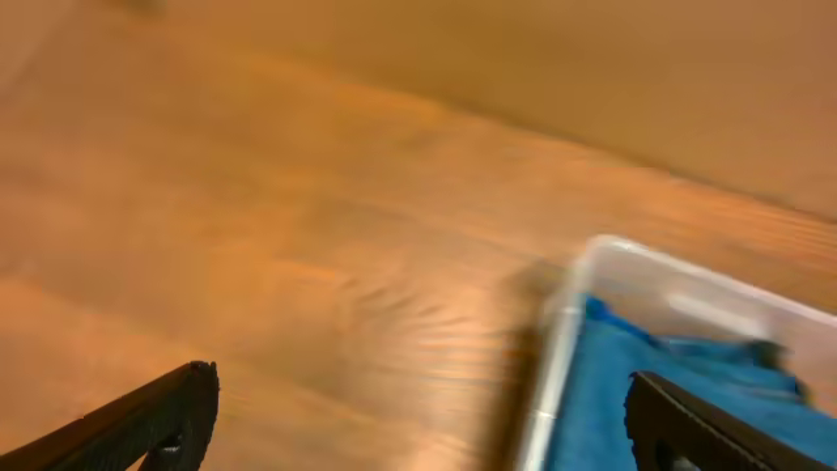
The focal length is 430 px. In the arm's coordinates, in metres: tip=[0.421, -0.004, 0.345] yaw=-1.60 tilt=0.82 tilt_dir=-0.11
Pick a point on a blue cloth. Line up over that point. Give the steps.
Blue cloth: pixel (716, 370)
Going straight down, the gripper lands at: (388, 393)
Offset right in the picture ≈ 0.273 m
Offset up in the picture ≈ 0.020 m
Picture right, in the arm's axes = (cos(yaw), sin(yaw)) = (cos(-1.60), sin(-1.60)) = (-0.029, -1.000)
Picture up, in the arm's axes = (-sin(yaw), cos(yaw)) = (1.000, -0.029)
Move = offset right × picture right + offset up × picture up = 0.273 × (-0.029, -1.000) + 0.020 × (1.000, -0.029) = (0.012, -0.274) m
New position = tip + move = (0.421, -0.004) + (0.012, -0.274) = (0.433, -0.278) m
Distance to move = √(0.012² + (-0.274)²) = 0.274 m
Lined up to begin with (within 0.02 m)? 0.274 ≥ 0.02, so no
